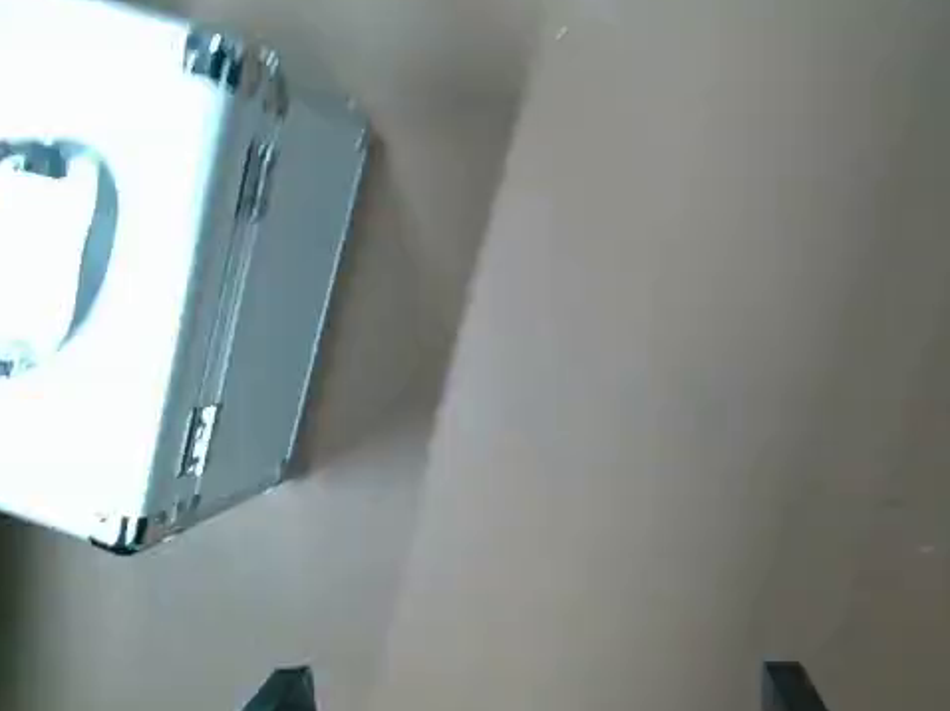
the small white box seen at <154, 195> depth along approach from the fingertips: 19.7 cm
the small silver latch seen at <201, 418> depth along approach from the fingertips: 23.3 cm
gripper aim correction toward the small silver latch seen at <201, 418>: left by 18.6 cm, then up by 2.0 cm
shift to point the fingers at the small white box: left by 18.3 cm, then up by 12.4 cm
